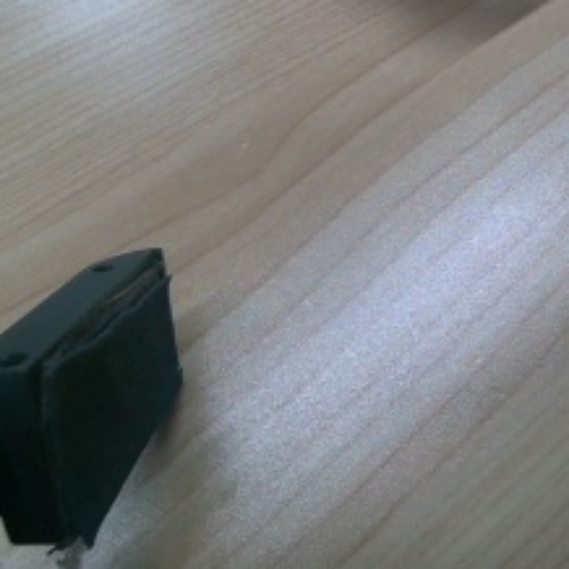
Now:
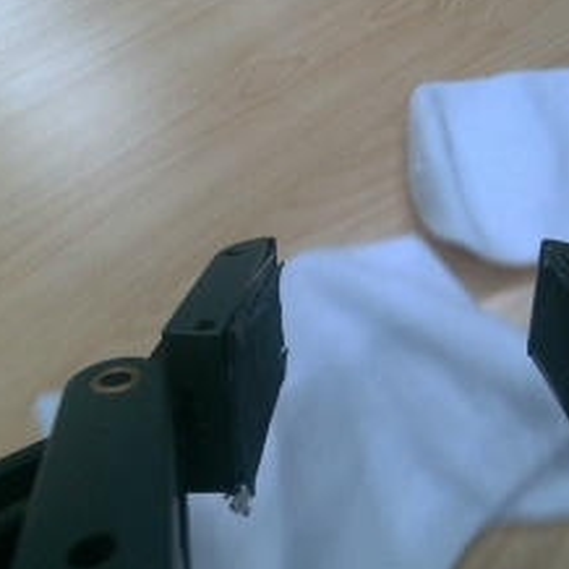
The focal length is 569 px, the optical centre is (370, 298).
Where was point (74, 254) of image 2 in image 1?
out of view
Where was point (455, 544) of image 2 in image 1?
out of view
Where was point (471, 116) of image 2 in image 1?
out of view
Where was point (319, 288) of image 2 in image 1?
out of view
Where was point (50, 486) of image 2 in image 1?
on the gripper
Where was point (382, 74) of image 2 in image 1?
out of view
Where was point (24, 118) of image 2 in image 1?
out of view
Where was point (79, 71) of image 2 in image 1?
out of view
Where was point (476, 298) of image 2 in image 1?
out of view
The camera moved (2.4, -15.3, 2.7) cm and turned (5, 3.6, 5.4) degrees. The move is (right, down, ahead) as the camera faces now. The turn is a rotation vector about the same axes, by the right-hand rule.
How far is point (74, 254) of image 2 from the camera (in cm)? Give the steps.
Same point in image 1: out of view, so can't triangulate
Depth by eye ≈ 17.6 cm
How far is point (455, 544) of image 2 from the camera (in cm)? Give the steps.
Same point in image 1: out of view, so can't triangulate
Depth by eye ≈ 13.6 cm
